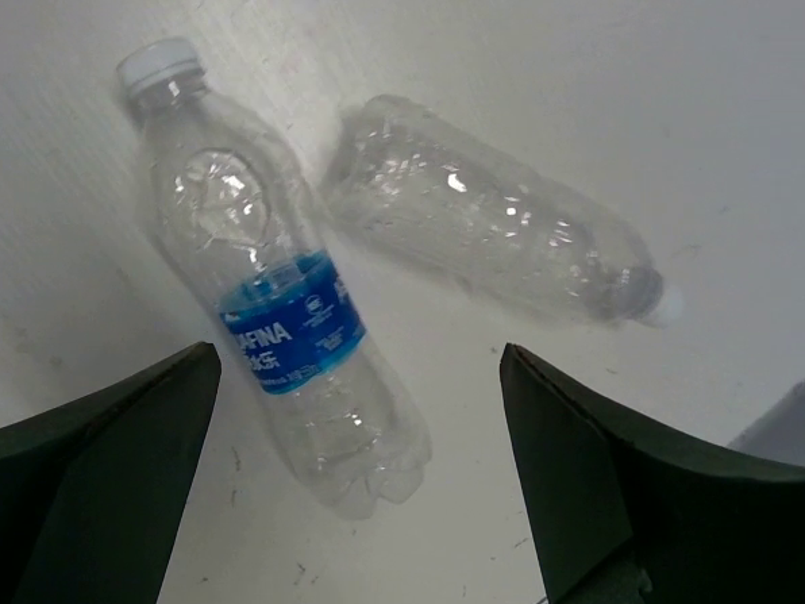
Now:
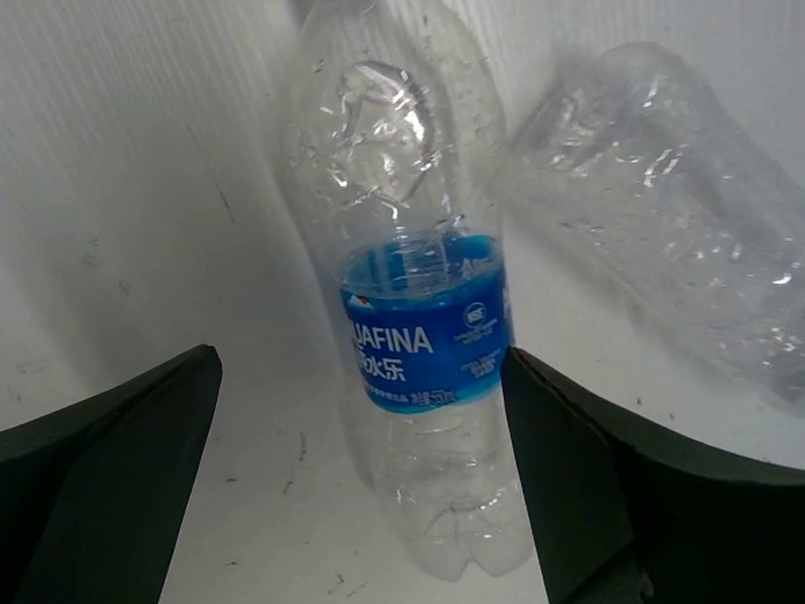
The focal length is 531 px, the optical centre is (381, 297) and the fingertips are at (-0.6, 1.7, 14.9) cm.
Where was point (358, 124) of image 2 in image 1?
[208, 195]
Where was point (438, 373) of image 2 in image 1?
[300, 353]
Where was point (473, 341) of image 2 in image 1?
[319, 323]
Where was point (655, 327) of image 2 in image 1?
[484, 291]
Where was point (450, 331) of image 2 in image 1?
[299, 320]
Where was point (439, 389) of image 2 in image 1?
[305, 365]
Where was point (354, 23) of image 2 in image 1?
[185, 127]
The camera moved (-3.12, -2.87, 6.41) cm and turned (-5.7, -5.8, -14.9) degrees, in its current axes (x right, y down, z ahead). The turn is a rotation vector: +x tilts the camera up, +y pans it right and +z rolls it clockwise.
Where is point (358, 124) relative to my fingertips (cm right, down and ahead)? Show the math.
Same point in image 1: (208, 195)
Lens distortion: small
Without the rotation = (208, 195) rotated by (5.7, 5.8, 14.9) degrees = (300, 108)
Parallax in x = 300 - 358 = -58 px
Pixels from centre = 300 - 381 = -81 px
Depth = (focal length * move right - pixels from centre * move ahead) / parallax = (531 * (-3.12) - (-81) * 6.41) / (-58) = (-1656.72 - (-519.21)) / (-58) = -1137.51 / (-58) = 19.6 cm
Right of the camera = (x - centre x) * depth / focal length = (358 - 381) * 19.6 / 531 = -0.8 cm
Down from the camera = (y - centre y) * depth / focal length = (124 - 297) * 19.6 / 531 = -6.4 cm
Offset = (right, down, depth) - fingertips = (-0.8, -6.4, 19.6) - (-0.6, 1.7, 14.9) = (-0.2, -8.1, 4.7) cm
Between the fingers? no
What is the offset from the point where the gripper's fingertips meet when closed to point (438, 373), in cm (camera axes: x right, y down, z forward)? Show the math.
Same point in image 1: (300, 353)
Lens distortion: small
Without the rotation = (300, 353) rotated by (5.7, 5.8, 14.9) degrees = (349, 285)
Parallax in x = 349 - 438 = -89 px
Pixels from centre = 349 - 381 = -32 px
Depth = (focal length * move right - pixels from centre * move ahead) / parallax = (531 * (-3.12) - (-32) * 6.41) / (-89) = (-1656.72 - (-205.12)) / (-89) = -1451.6 / (-89) = 16.3 cm
Right of the camera = (x - centre x) * depth / focal length = (438 - 381) * 16.3 / 531 = 1.7 cm
Down from the camera = (y - centre y) * depth / focal length = (373 - 297) * 16.3 / 531 = 2.3 cm
Offset = (right, down, depth) - fingertips = (1.7, 2.3, 16.3) - (-0.6, 1.7, 14.9) = (2.3, 0.6, 1.4) cm
Between the fingers? maybe
